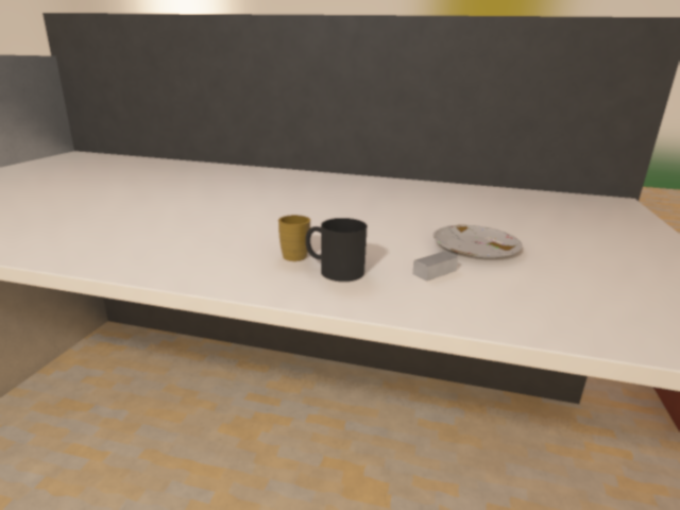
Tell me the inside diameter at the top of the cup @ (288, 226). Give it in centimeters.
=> Around 5cm.
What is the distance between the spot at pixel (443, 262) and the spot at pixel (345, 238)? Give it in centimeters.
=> Around 18cm.
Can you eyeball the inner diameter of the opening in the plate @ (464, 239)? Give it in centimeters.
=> Around 17cm.
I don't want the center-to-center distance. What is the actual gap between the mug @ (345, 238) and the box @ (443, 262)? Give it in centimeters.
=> Around 8cm.
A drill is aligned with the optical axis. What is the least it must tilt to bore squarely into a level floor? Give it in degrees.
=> Around 67 deg.
